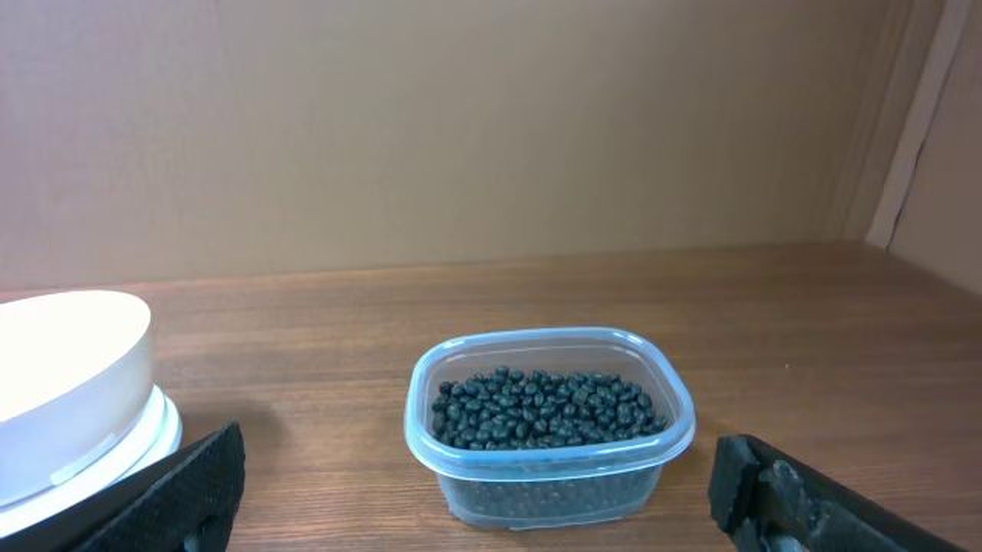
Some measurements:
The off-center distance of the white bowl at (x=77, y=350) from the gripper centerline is 305 millimeters left.
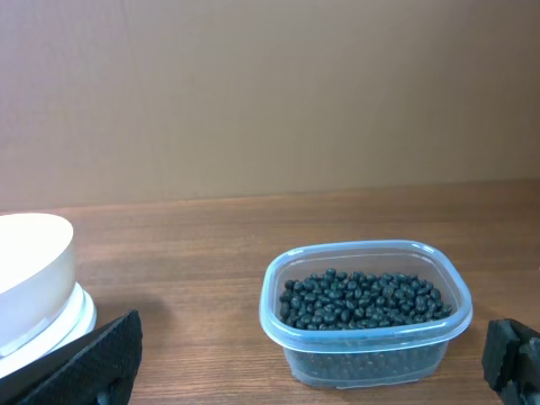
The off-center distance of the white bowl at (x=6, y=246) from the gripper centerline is 316 millimeters left.
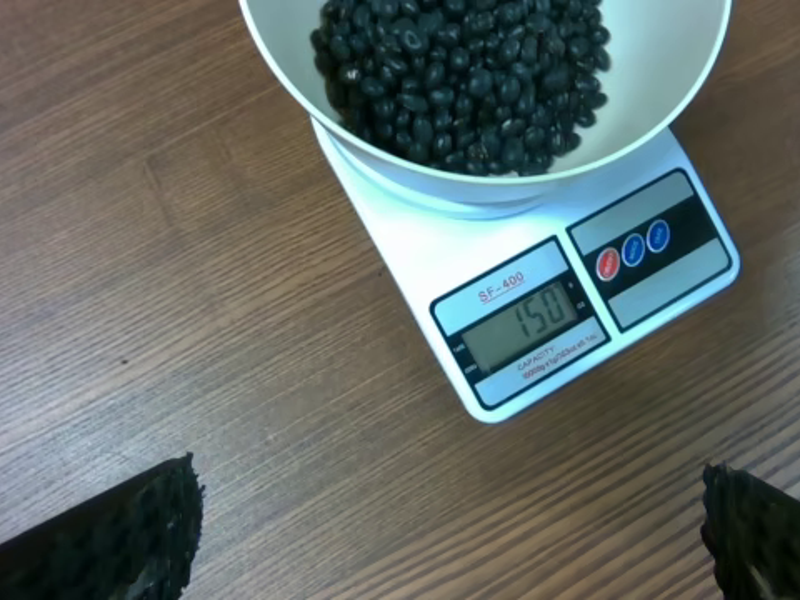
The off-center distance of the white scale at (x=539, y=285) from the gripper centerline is 34 millimeters right.
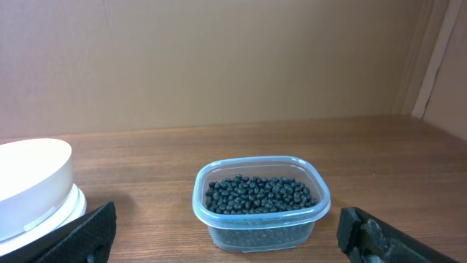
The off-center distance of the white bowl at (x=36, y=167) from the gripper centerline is 305 millimeters left.
